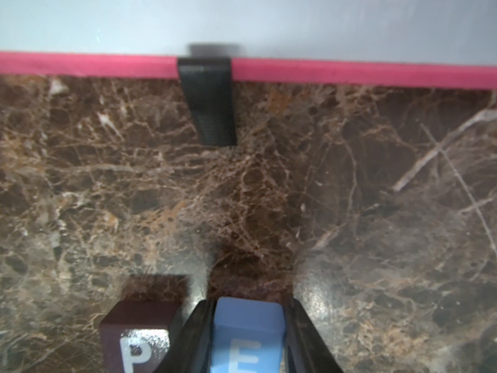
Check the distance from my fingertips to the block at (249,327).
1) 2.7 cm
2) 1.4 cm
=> 2
